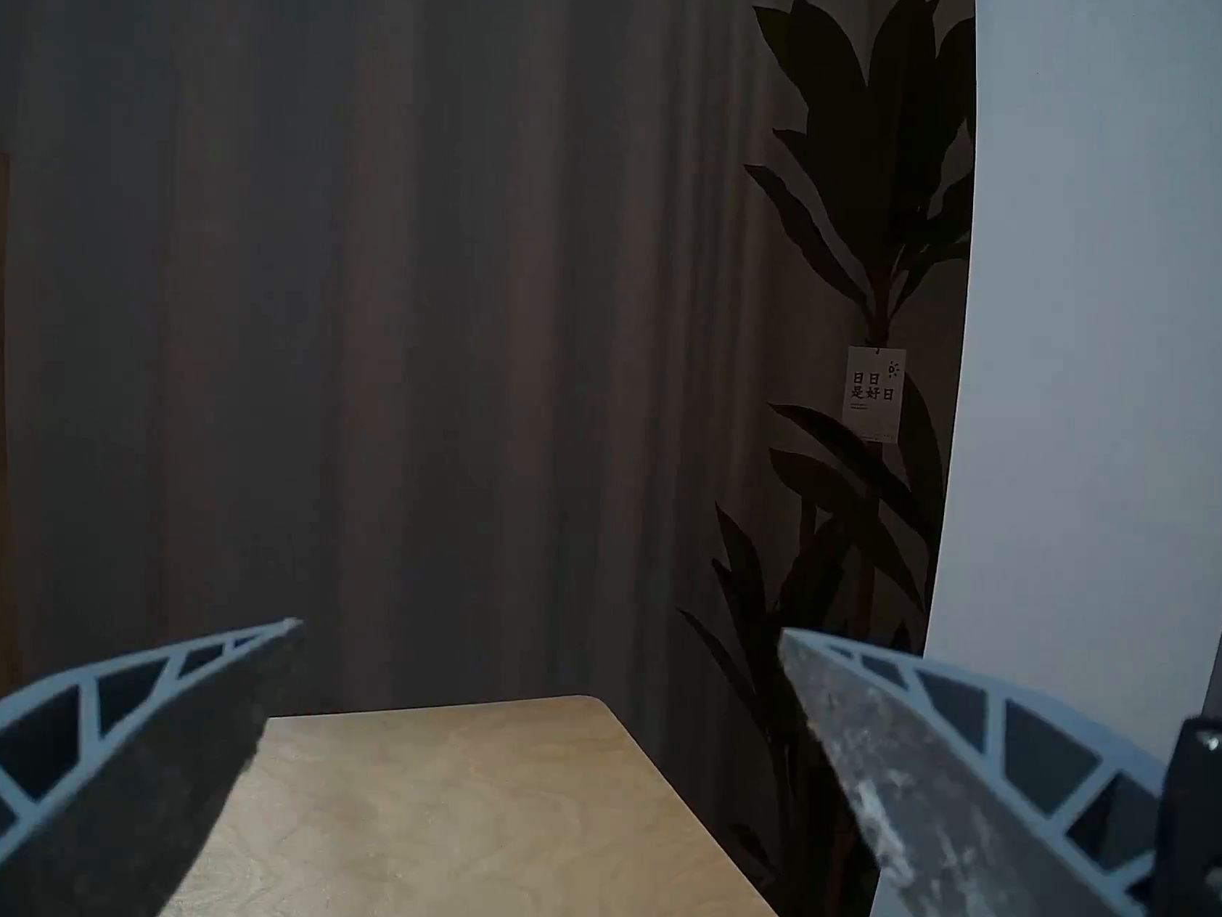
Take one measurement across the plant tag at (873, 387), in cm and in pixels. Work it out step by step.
Real span ≈ 12.5 cm
Edge pixels: (868, 441), (878, 347)
Span in the image = √((878 - 868)² + (441 - 347)²) = 95 px
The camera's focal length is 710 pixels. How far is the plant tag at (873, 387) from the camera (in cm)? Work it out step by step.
Depth = focal length · real span / span in the image = 710 · 12.5 / 95 = 93.4 cm
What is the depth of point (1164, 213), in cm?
34.3
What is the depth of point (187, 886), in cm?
32.2
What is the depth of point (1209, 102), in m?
0.31
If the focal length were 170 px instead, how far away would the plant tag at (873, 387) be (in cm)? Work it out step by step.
Depth = focal length · real span / span in the image = 170 · 12.5 / 95 = 22.4 cm
